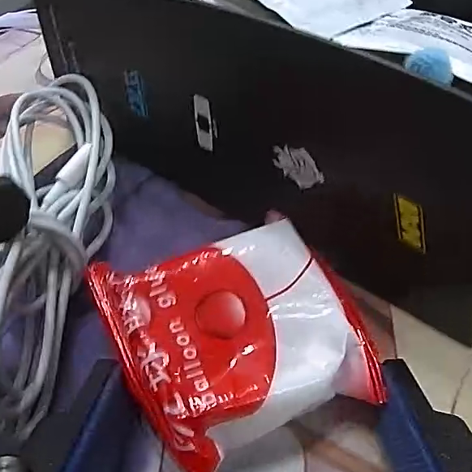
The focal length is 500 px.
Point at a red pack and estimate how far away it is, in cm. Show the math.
Pixel: (233, 336)
Opposite edges: (127, 384), (338, 288)
Apparent size = √((338 − 127)² + (384 − 288)²) = 232 px
True size ≈ 5.4 cm
Depth = focal length × true size / apparent size = 500 × 5.4 / 232 = 11.6 cm
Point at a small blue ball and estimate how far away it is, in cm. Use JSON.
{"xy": [422, 58], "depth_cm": 10.5}
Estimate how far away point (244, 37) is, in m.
0.109
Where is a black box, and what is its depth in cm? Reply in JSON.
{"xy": [440, 194], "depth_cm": 10.4}
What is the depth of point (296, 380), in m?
0.106
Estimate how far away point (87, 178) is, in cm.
14.7
